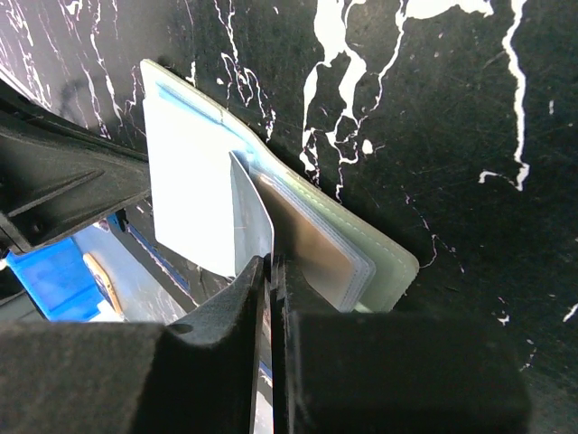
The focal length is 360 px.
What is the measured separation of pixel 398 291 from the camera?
0.401 feet

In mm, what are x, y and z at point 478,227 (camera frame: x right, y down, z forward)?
(52, 2, 98)

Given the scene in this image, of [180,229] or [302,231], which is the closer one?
[302,231]

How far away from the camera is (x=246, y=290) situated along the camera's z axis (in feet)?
0.333

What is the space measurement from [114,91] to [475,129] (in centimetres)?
21.8

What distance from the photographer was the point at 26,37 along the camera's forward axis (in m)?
0.297

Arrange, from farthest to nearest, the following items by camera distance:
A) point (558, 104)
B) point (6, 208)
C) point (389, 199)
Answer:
point (6, 208)
point (389, 199)
point (558, 104)

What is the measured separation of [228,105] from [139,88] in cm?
8.1

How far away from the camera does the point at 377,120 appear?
0.340 ft

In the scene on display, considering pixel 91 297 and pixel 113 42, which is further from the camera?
pixel 91 297

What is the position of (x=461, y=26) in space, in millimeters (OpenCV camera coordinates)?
(38, -43, 78)

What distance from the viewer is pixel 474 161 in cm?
9.0

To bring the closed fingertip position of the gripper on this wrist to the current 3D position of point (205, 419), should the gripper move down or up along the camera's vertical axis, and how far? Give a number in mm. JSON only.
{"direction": "down", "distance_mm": 17}

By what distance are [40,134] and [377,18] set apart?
16.7 cm

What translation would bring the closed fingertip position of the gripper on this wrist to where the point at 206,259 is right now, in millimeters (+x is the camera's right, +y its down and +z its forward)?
(-40, 6, 58)

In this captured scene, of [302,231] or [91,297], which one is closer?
[302,231]

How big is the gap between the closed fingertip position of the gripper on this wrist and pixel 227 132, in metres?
0.057

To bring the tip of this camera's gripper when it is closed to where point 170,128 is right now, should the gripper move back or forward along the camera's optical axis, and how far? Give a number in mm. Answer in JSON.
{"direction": "forward", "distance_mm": 21}

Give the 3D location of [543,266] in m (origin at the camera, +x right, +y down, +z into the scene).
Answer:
(0.065, 0.012, 0.090)

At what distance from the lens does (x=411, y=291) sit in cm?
12.7

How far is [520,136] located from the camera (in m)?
0.080

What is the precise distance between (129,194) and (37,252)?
0.621 meters

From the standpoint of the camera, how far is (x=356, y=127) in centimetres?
11.0

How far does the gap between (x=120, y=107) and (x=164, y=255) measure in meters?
0.139

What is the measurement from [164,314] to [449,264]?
0.410 meters

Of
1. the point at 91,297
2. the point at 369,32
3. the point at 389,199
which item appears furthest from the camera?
the point at 91,297

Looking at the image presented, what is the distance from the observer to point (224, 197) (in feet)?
0.557
